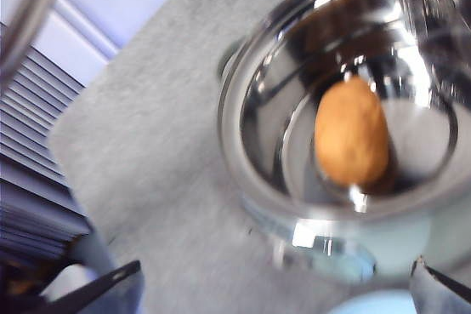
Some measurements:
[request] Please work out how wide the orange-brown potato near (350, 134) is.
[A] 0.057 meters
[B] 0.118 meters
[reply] A
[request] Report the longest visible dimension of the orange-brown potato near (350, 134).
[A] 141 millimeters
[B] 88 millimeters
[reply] B
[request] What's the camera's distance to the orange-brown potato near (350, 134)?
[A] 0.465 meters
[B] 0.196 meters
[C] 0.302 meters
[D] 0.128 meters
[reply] C
